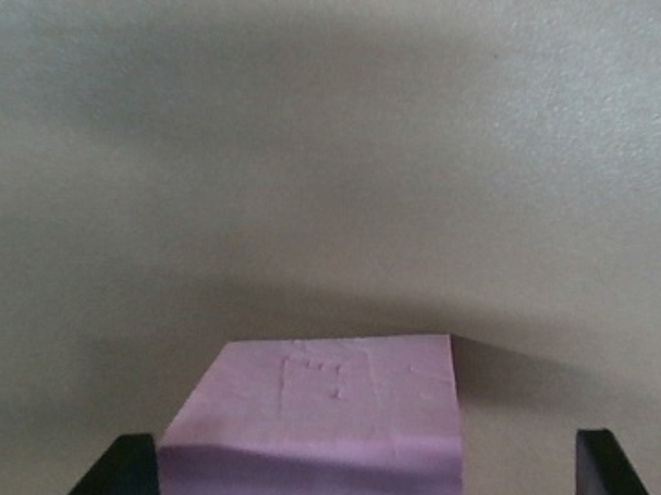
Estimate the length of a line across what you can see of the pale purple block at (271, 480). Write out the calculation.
Physical span ≈ 6.1 cm
Edge pixels: (161, 483), (461, 477)
Span in pixels = √((461 - 161)² + (483 - 477)²) = 300 px
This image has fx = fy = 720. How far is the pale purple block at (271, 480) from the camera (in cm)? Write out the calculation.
Distance = focal length · physical span / span in pixels = 720 · 6.1 / 300 = 14.6 cm
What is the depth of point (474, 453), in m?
0.205
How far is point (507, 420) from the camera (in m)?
0.203
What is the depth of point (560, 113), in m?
0.190
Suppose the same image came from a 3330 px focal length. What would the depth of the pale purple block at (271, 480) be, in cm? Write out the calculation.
Distance = focal length · physical span / span in pixels = 3330 · 6.1 / 300 = 67.7 cm
